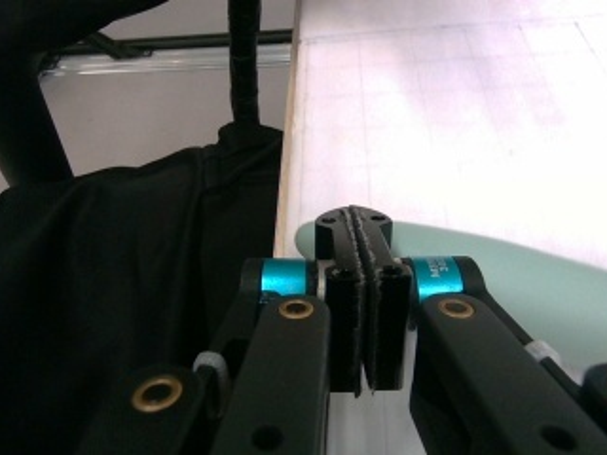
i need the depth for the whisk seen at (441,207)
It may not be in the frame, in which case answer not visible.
not visible
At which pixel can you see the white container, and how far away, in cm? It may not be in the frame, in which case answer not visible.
not visible
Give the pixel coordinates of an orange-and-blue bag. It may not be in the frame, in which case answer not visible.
not visible
